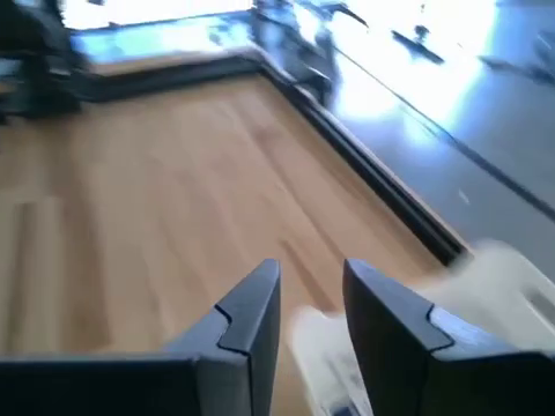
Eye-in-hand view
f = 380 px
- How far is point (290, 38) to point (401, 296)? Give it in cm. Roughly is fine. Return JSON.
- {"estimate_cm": 280}
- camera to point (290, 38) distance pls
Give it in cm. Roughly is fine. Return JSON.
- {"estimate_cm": 261}
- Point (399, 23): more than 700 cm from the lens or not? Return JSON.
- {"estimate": false}
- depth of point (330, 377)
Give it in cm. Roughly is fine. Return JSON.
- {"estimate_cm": 30}
